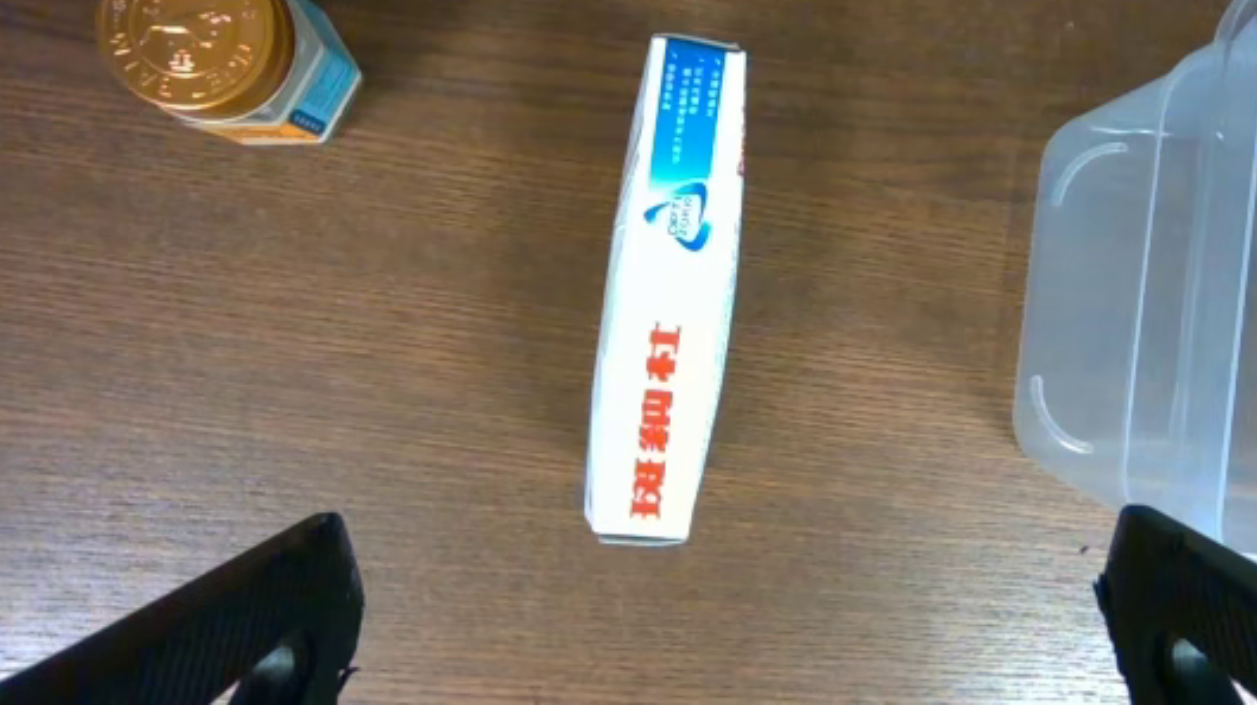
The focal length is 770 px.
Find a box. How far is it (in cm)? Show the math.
Location: (671, 286)
Edge pixels: (636, 541), (702, 42)
Span in the image = √((702 − 636)² + (541 − 42)²) = 503 px
Actual span ≈ 12.1 cm
Depth = focal length × actual span / span in the image = 770 × 12.1 / 503 = 18.5 cm
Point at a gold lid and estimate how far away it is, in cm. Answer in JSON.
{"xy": [196, 24], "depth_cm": 17.3}
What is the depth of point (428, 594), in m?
0.228
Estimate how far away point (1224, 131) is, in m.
0.147
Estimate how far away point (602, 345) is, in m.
0.194
